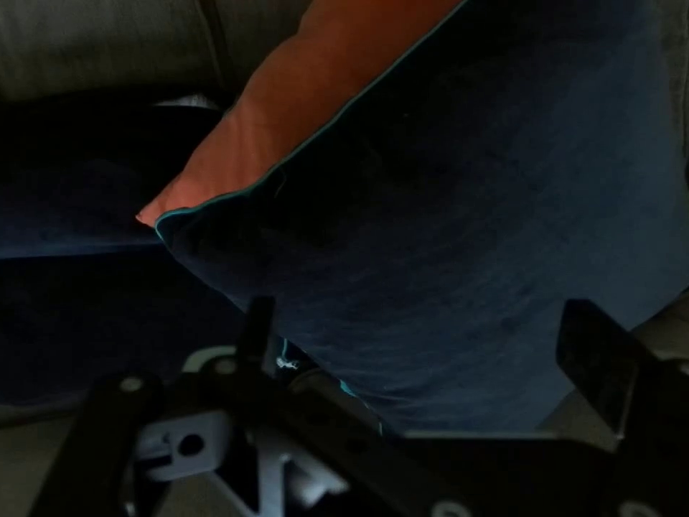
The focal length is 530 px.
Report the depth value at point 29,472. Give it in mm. 649 mm
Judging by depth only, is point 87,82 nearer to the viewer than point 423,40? nope
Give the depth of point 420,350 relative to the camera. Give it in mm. 403 mm
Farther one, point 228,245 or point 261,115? point 261,115
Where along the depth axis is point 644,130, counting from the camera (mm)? 404 mm
